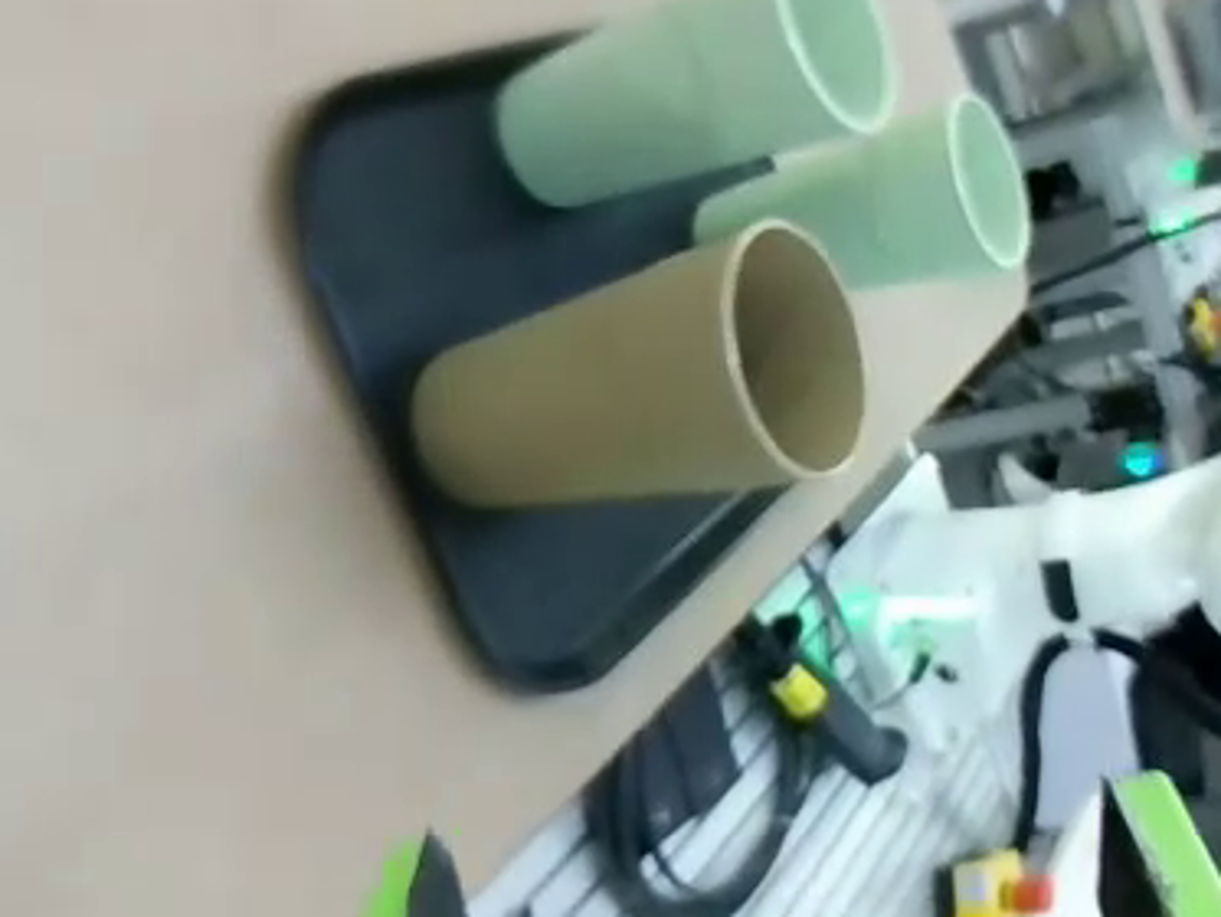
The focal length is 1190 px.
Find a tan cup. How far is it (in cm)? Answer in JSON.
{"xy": [698, 378], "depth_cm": 35.6}
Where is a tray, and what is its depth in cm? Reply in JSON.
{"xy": [430, 250], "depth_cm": 47.2}
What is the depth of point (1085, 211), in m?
2.449
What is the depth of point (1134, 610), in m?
0.894
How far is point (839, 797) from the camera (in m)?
0.918
